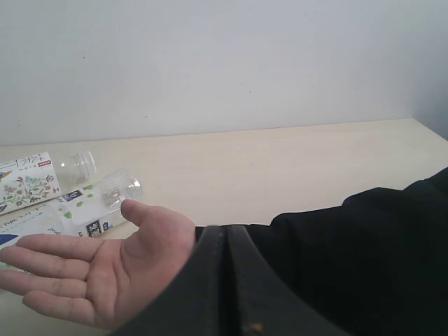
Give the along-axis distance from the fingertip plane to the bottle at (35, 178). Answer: Something like 32.0 centimeters.
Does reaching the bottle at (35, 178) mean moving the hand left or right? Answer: Left, no doubt.
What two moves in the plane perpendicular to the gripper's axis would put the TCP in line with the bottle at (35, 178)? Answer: Shift 24.3 centimeters left and 11.7 centimeters down.
